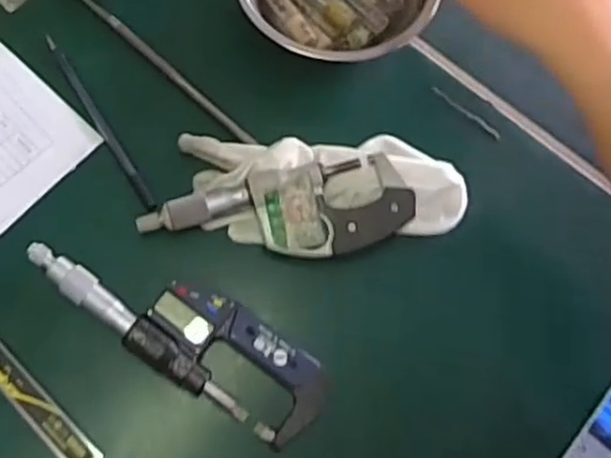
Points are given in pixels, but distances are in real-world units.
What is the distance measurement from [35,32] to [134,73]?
0.075m

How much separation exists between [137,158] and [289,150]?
0.096 m

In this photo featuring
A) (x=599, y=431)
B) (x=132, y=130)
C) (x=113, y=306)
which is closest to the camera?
(x=113, y=306)

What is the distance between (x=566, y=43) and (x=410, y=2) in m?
0.141

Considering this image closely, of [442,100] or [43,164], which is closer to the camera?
[43,164]

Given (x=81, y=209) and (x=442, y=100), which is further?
(x=442, y=100)

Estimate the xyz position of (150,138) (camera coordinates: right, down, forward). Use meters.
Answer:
(-0.100, -0.059, 0.435)

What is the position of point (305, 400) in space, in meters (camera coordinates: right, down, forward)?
(-0.003, 0.092, 0.400)

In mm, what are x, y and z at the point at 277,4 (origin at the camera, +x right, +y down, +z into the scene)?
(-19, -149, 450)

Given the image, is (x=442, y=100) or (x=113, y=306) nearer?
(x=113, y=306)

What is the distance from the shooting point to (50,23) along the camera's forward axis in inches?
17.55

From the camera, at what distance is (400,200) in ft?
1.370

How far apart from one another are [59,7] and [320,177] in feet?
0.713

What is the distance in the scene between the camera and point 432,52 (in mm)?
482

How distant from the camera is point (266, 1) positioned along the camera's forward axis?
45.0cm

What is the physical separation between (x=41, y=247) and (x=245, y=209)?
0.121 m

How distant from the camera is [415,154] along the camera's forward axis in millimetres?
437

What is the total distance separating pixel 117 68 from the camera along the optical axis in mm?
444

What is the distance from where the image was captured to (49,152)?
41.7 centimetres

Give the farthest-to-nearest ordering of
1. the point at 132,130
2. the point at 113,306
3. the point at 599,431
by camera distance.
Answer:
the point at 599,431, the point at 132,130, the point at 113,306

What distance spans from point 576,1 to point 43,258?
307 mm

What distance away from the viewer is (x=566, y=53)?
34.4cm

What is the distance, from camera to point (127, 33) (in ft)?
1.472
